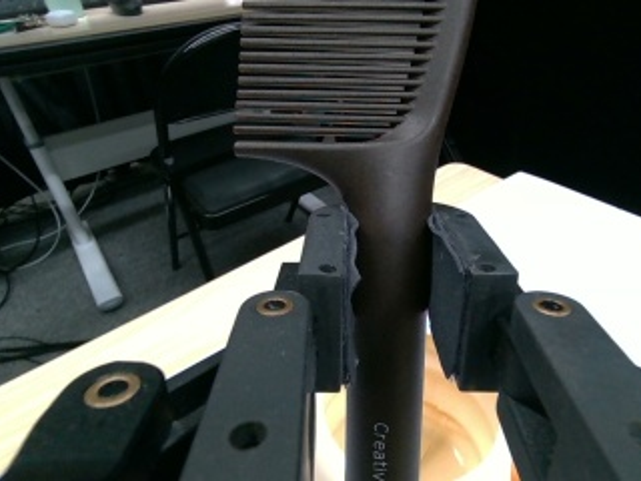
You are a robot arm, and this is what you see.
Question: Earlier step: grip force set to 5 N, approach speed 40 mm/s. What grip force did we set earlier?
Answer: 5 N

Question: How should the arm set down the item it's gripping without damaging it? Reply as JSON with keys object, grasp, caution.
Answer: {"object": "comb", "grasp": "keep hold of the handle", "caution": "lower slowly and don't press on the thin teeth"}

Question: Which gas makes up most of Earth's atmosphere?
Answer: Nitrogen

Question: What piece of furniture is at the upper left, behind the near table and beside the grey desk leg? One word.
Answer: Chair

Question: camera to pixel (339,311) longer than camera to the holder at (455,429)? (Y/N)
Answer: N.

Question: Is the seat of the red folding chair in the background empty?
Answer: Seat looks empty, but the chair is black.

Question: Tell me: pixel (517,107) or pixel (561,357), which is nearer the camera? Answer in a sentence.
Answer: The closer one is pixel (561,357).

